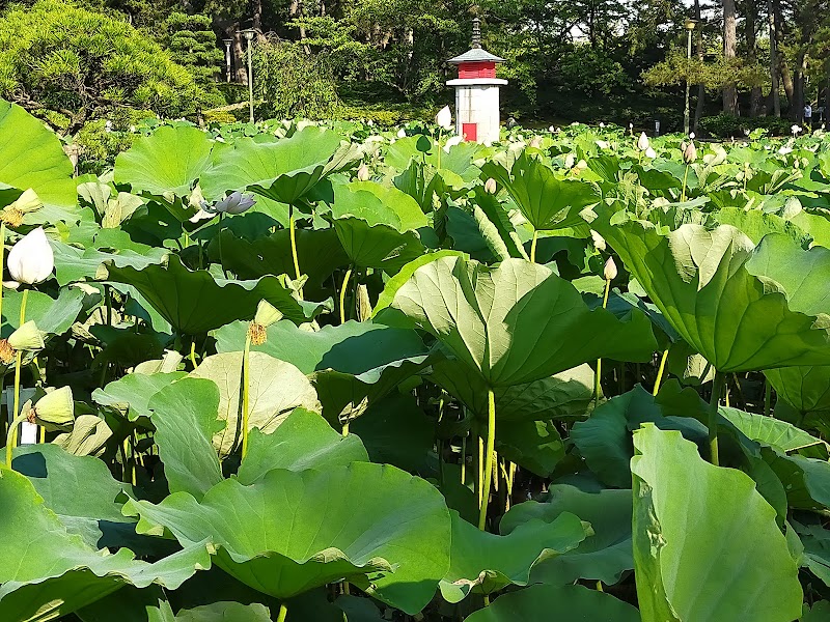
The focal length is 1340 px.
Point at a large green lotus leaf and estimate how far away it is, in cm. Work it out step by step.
Position in the image: (321, 531)
Edges: (125, 509), (448, 540)
Size in the image = sqrt((448 - 125)^2 + (540 - 509)^2) = 324 px
Physical size: about 55.2 cm
Distance from the camera = focal length * physical size / size in the image = 1340 * 55.2 / 324 = 228.3 cm
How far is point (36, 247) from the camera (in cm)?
264.3
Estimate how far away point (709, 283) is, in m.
2.52
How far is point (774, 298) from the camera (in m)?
2.41
